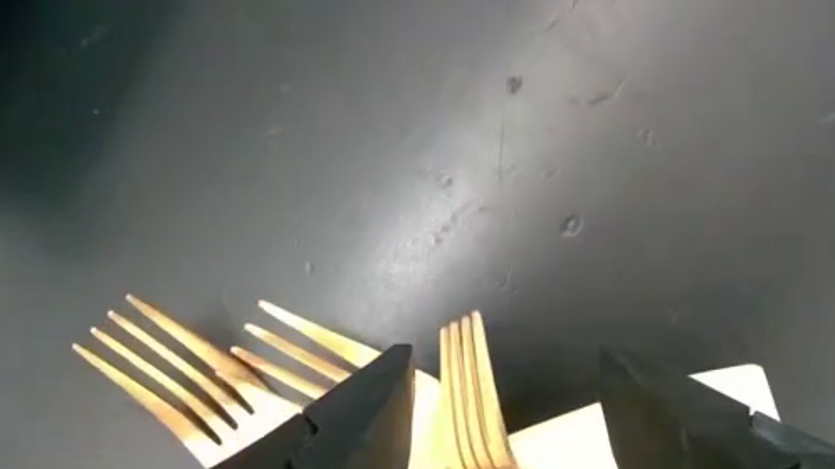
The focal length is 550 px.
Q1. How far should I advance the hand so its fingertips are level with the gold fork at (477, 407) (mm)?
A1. approx. 10 millimetres

